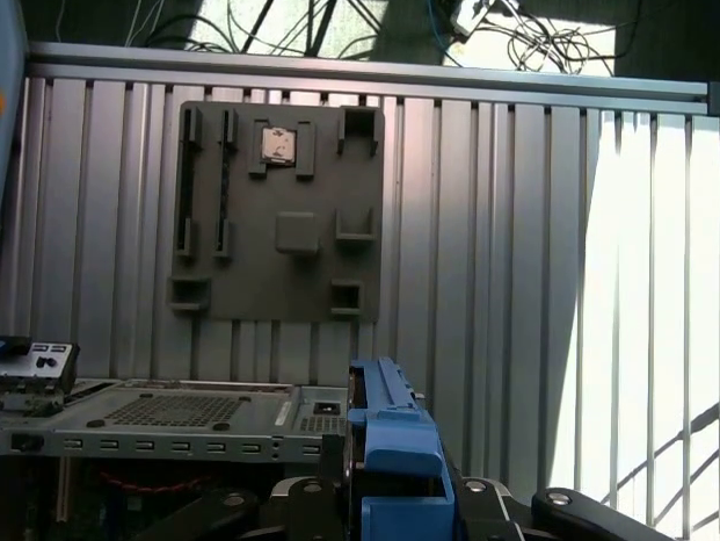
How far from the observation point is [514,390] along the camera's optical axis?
47.3cm

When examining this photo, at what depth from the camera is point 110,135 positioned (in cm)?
46.5

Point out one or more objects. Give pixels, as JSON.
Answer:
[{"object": "grey fixture plate", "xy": [277, 215]}]

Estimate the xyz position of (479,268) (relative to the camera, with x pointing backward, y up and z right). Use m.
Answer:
(-0.478, 0.002, 0.124)

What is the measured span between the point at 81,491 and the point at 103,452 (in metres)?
0.20

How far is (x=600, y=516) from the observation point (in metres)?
0.10

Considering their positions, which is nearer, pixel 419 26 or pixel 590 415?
pixel 590 415

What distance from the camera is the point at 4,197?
1.489ft

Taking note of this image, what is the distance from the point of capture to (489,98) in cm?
48.9

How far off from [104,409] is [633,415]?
50.5 centimetres

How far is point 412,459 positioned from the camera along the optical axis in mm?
109

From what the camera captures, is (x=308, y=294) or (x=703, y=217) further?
(x=703, y=217)

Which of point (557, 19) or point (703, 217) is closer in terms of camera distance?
point (703, 217)

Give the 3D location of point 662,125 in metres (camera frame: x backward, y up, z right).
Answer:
(-0.499, 0.158, 0.331)

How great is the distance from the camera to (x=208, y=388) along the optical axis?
1.395ft

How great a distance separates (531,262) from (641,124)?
0.20m

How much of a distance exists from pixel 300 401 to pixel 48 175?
0.34m

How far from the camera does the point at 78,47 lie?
1.531 feet
